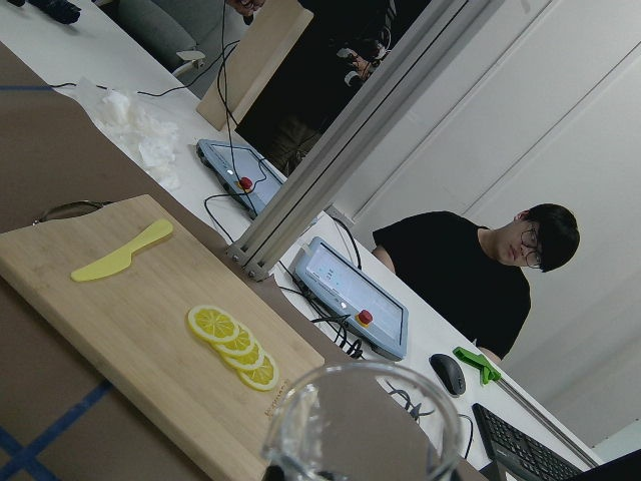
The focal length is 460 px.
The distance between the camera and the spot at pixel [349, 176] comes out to 23 inches.
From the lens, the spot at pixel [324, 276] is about 39 inches away.
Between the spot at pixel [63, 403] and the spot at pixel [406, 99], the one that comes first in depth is the spot at pixel [63, 403].
